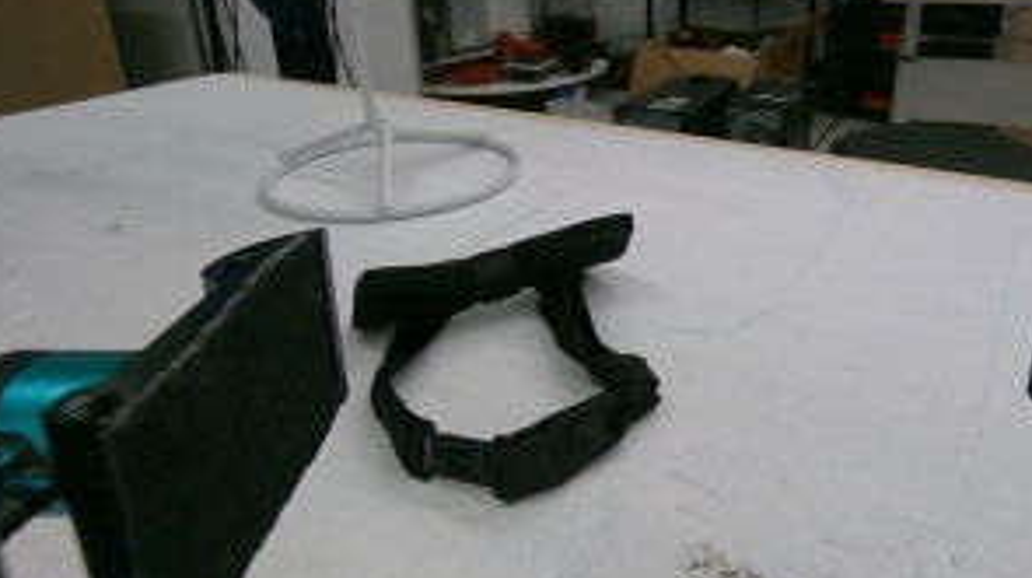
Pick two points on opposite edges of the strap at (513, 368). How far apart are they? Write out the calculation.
Real size ≈ 6.9 cm
Opposite edges: (371, 401), (610, 347)
Size in the image = sqrt((610 - 371)^2 + (401 - 347)^2) = 245 px
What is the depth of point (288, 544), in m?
0.176
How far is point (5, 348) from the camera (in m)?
0.257
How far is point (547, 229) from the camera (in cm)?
34.3
